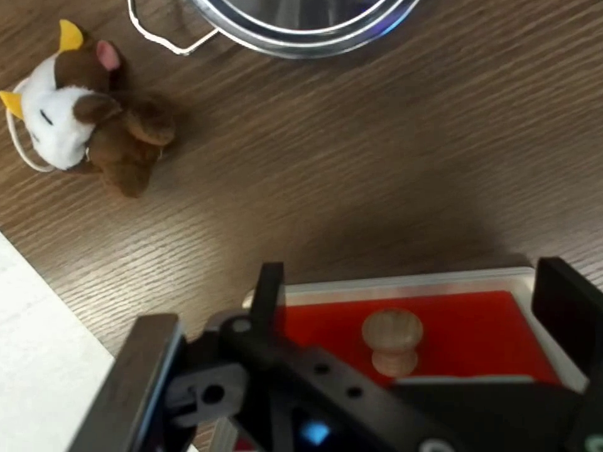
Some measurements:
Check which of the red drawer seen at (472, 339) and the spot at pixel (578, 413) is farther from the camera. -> The red drawer seen at (472, 339).
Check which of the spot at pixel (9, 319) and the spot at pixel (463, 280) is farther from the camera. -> The spot at pixel (9, 319).
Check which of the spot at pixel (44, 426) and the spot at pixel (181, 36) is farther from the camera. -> The spot at pixel (44, 426).
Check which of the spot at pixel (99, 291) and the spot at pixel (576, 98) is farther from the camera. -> The spot at pixel (99, 291).
